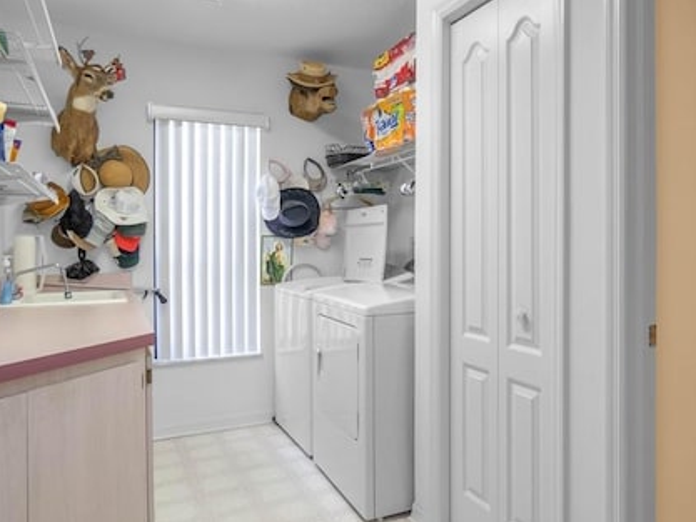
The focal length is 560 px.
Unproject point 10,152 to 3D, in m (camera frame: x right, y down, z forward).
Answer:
(-1.17, -0.38, 2.10)

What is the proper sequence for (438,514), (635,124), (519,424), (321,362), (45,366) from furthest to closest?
(321,362), (438,514), (519,424), (635,124), (45,366)

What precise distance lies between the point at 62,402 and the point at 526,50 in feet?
5.55

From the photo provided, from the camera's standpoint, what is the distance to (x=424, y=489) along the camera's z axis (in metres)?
2.38

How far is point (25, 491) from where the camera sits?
3.96 ft

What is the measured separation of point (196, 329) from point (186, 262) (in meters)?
0.45

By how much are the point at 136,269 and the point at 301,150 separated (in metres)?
1.35

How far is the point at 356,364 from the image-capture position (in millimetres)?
2514

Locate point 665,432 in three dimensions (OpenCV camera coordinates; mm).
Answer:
(937, 509, 1568)

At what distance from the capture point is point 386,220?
11.3ft

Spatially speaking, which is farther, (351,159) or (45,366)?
(351,159)

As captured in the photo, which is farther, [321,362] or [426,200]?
[321,362]

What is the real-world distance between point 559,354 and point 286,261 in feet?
8.58

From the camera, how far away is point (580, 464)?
1621 mm

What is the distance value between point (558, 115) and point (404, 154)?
1441 millimetres

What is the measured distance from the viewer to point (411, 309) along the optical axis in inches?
99.5

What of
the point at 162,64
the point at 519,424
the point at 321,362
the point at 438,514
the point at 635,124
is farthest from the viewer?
the point at 162,64

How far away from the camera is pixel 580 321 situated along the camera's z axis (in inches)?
63.2

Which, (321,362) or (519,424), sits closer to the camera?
(519,424)

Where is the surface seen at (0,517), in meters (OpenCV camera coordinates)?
(-0.65, 0.49, 1.16)

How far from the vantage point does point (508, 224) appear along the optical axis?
1.94 metres

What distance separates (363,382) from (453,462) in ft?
1.66

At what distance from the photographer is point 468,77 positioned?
2.15 meters
